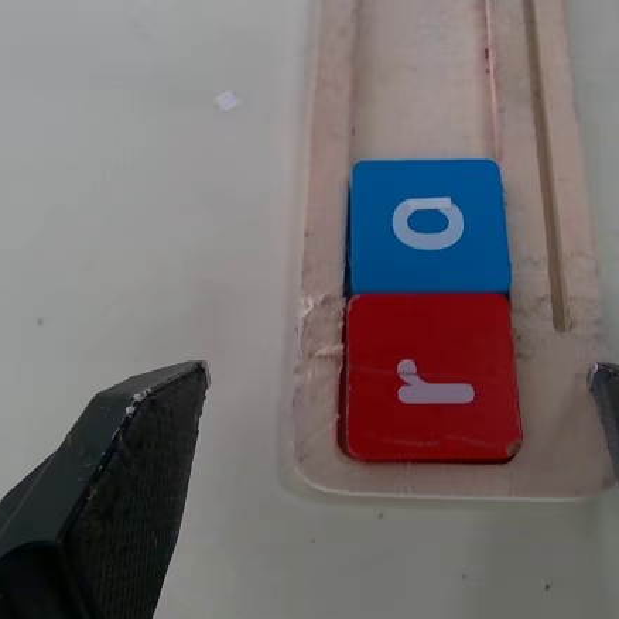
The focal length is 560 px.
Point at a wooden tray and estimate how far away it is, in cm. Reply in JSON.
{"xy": [420, 78], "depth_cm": 13.4}
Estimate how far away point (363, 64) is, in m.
0.136
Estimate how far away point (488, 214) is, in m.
0.114
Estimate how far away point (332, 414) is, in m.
0.104
